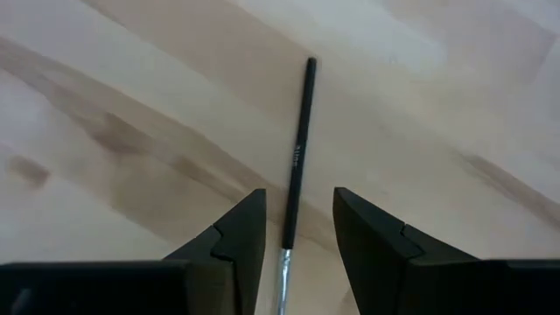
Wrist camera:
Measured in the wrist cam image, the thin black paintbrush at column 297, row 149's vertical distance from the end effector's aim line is 4 millimeters up.
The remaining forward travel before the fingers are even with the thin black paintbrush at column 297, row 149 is 55 millimeters.
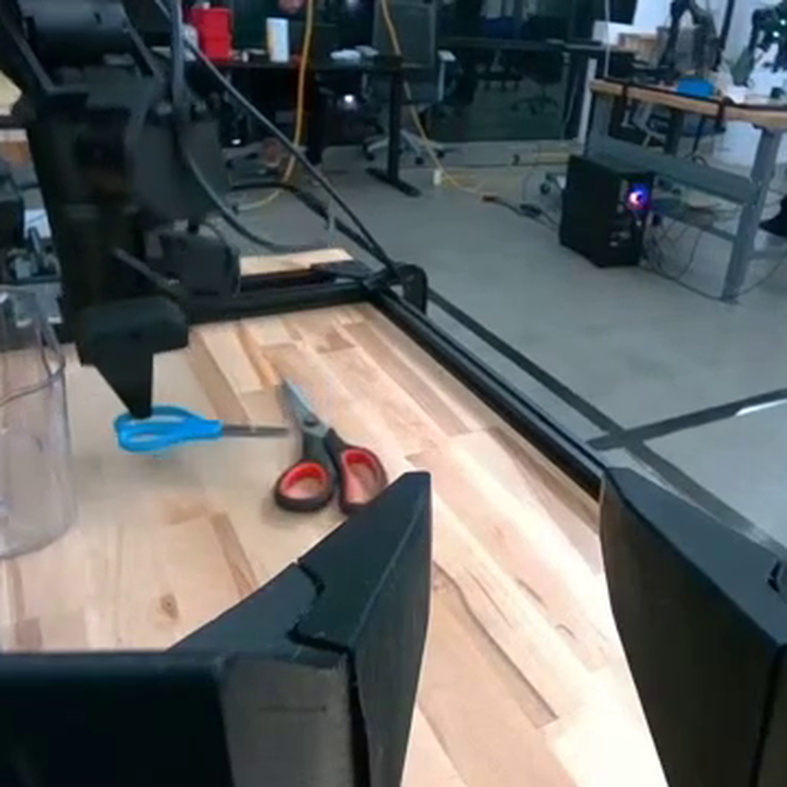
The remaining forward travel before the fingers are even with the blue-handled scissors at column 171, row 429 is 355 millimeters.
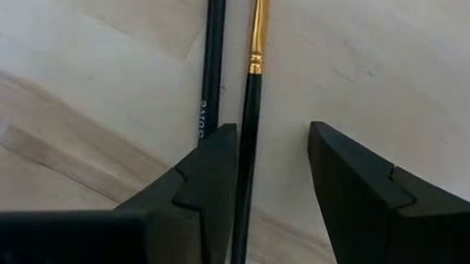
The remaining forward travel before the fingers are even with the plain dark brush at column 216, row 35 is 9 millimeters.
